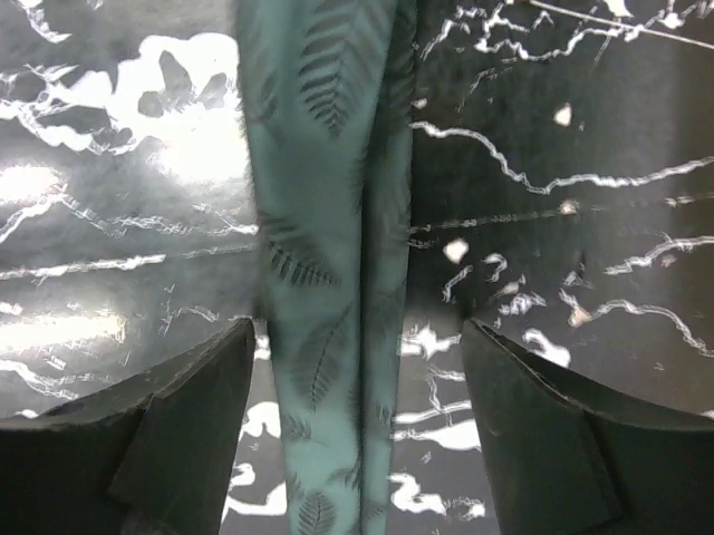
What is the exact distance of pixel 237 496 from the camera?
0.199 m

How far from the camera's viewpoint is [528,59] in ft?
0.380

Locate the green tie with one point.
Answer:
(325,280)

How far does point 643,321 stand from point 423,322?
0.074 meters

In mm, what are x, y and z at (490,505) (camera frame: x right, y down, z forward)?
(56, 102, 190)

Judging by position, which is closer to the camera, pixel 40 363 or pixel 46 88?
pixel 46 88

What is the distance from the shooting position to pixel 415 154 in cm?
12.8

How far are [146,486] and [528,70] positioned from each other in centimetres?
13.1

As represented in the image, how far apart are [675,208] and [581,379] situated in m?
0.073

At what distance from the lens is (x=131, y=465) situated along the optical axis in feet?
0.233

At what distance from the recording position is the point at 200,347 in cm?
11.7

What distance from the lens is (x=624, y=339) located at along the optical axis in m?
0.150

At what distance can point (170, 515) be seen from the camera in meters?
0.085

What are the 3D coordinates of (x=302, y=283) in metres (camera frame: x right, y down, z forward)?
(-0.019, 0.004, 0.139)

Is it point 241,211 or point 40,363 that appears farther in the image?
point 40,363

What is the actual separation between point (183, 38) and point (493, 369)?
12.3 centimetres

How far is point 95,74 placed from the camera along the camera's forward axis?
12.5cm
